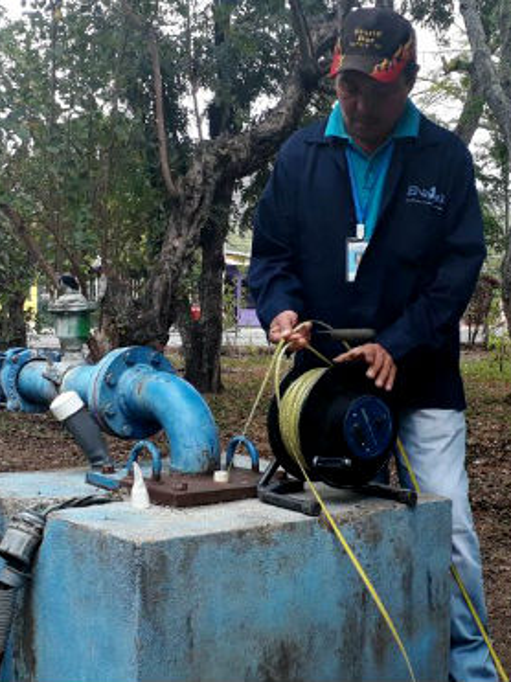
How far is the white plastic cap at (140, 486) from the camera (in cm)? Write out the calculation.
Opposite edges: (135, 462), (141, 509)
Actual span ≈ 13.1 cm
Span in the image = √((141 − 135)² + (509 − 462)²) = 47 px
Focal length ≈ 950 px
Distance = focal length × actual span ÷ span in the image = 950 × 13.1 ÷ 47 = 264.8 cm
